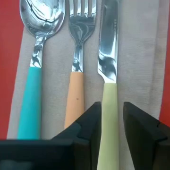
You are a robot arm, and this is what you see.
In the gripper frame, how far must I translate up or down so I'm aligned with the teal spoon @ x=39, y=28 in cm? Number only. Count up as positive.
5.5

Find the gripper-frame vertical offset from the pointing axis to the orange fork @ x=77, y=47. [cm] Number only. Count up as positive.
4.0

Sideways adjustment for the orange fork @ x=77, y=47 in cm? Number only. Positive means right.
-2.8

